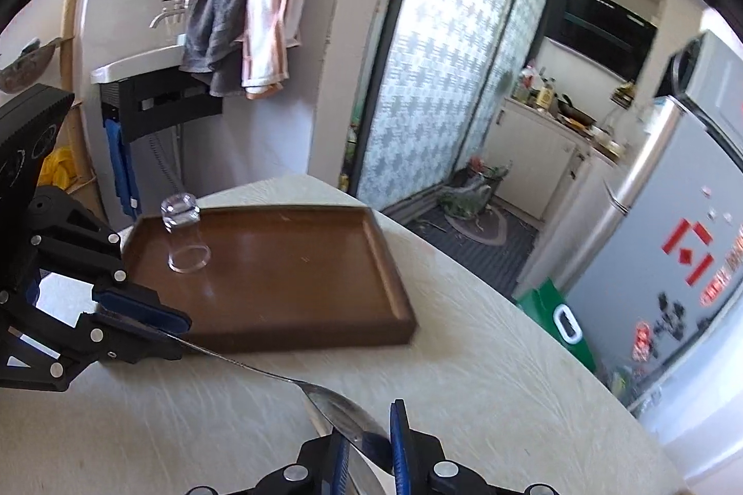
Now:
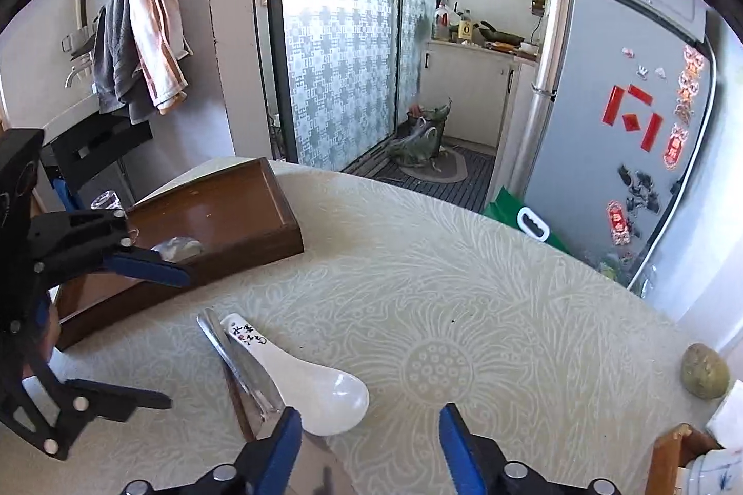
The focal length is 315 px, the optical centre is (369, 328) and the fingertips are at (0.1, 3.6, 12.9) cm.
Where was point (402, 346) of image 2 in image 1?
[487, 468]
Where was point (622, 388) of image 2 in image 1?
out of view
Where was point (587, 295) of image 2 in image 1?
[619, 436]
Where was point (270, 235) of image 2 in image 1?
[385, 322]
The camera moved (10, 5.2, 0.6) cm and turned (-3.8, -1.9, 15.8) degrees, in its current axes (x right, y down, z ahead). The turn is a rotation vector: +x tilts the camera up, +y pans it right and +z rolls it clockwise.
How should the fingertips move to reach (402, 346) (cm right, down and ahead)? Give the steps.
Same point in image 1: (487, 468)
Lens distortion: too large to triangulate
Estimated depth ≈ 20.9 cm
Right of the camera = (x − centre x) × depth ÷ focal length = (402 − 369) × 20.9 ÷ 315 = 2.2 cm
Down from the camera = (y − centre y) × depth ÷ focal length = (346 − 328) × 20.9 ÷ 315 = 1.2 cm
From the fingertips = (right, down, depth) − fingertips = (2.2, 1.2, 20.9) − (0.1, 3.6, 12.9) = (2.1, -2.4, 8.0) cm
If I closed now, would that point be between the fingertips? no
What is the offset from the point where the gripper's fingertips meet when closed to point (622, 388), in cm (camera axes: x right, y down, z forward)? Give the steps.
Same point in image 1: out of view, so can't triangulate
Estimated depth ≈ 18.4 cm
Right of the camera ≈ 19.8 cm
Down from the camera ≈ 4.7 cm
From the fingertips = (right, down, depth) − fingertips = (19.8, 4.7, 18.4) − (0.1, 3.6, 12.9) = (19.7, 1.1, 5.5) cm
If I closed now, would that point be between the fingertips? no
